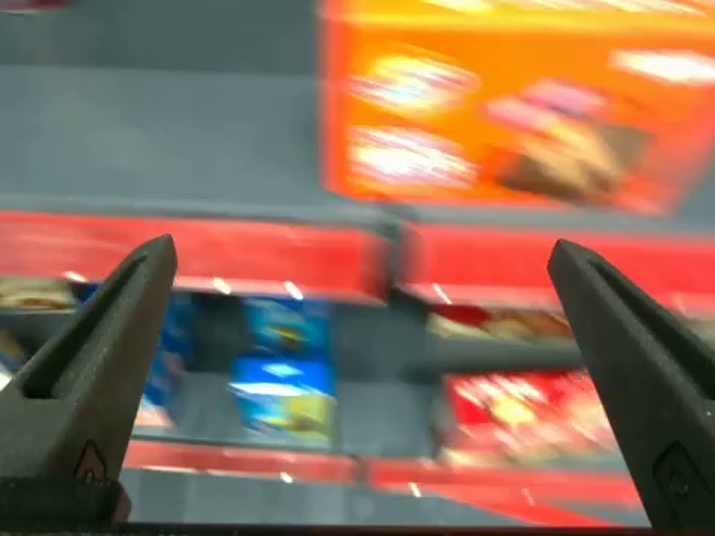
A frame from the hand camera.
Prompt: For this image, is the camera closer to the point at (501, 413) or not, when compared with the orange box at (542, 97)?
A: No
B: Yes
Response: A

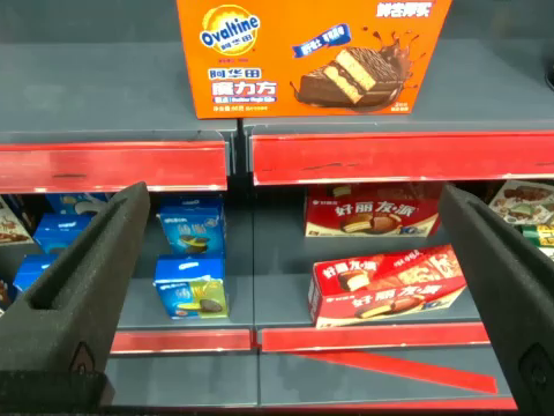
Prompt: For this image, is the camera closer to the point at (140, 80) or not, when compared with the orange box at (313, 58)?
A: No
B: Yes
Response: A

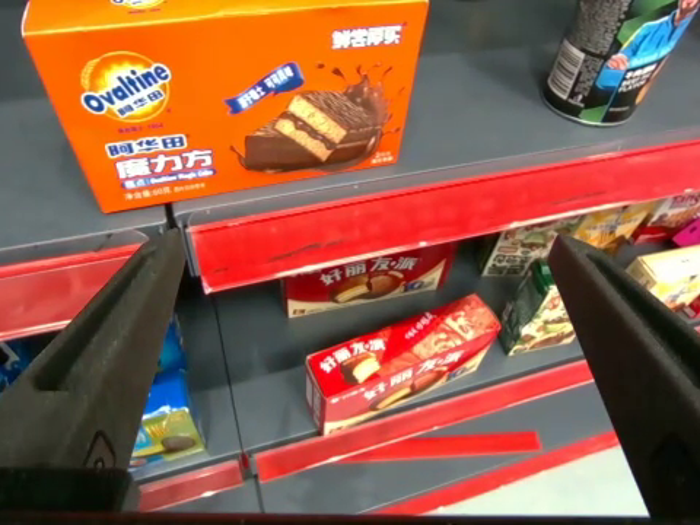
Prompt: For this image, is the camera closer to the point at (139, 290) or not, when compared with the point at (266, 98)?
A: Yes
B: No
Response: A

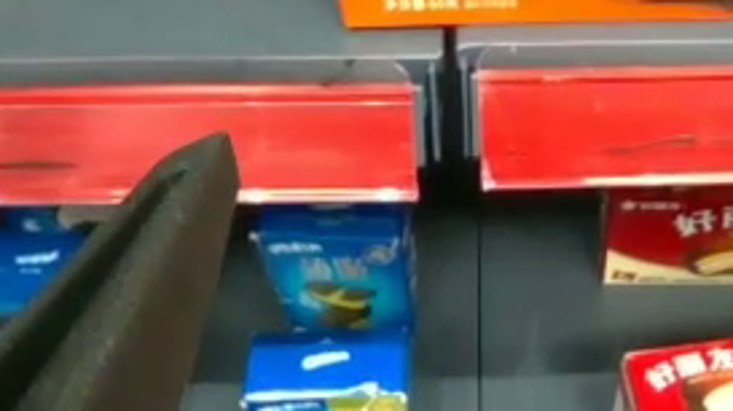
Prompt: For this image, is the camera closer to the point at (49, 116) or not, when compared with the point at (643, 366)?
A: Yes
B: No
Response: A

